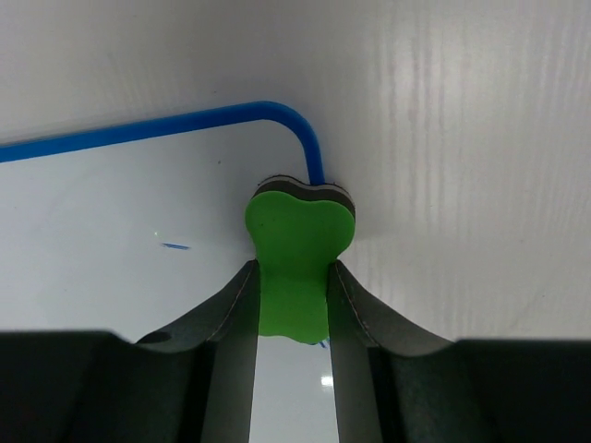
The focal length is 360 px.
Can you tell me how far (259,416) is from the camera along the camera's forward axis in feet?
0.210

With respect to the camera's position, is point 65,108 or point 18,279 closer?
point 65,108

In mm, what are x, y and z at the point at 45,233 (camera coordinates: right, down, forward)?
(-118, 3, 167)

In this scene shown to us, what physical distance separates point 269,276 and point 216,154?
0.175 feet

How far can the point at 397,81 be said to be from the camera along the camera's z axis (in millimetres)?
128

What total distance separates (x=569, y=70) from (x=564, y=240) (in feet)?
0.231

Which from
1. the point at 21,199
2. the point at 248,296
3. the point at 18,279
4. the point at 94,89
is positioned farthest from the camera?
the point at 18,279

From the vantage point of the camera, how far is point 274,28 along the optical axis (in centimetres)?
12.2

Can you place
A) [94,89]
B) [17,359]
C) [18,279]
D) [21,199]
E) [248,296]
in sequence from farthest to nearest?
1. [18,279]
2. [21,199]
3. [94,89]
4. [248,296]
5. [17,359]

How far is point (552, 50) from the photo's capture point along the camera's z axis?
4.73 inches

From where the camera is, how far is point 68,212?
0.529 feet

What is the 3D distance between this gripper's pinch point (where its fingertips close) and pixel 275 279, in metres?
0.032

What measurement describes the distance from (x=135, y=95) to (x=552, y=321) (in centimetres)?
21.4

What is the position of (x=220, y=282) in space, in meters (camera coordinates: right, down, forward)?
(-0.037, 0.027, 0.173)

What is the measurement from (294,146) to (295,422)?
17.4 centimetres

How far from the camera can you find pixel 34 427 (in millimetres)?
30

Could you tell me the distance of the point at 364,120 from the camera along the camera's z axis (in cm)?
13.5

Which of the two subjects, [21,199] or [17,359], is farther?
[21,199]

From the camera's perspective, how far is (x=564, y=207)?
14.6 cm

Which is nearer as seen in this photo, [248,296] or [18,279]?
[248,296]

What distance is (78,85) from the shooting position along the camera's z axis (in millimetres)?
135

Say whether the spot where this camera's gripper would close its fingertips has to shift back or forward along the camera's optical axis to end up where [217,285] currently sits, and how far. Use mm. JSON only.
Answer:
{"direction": "forward", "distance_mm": 25}

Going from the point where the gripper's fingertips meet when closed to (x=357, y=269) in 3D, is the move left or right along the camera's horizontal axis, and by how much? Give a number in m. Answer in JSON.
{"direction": "right", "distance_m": 0.030}

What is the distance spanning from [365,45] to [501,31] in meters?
0.045

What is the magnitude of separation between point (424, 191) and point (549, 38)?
64 millimetres

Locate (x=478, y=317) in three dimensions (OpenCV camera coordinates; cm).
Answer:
(9.0, 4.5, 17.6)

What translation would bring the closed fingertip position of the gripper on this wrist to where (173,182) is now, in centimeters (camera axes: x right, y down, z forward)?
(-5.0, -3.6, 0.1)
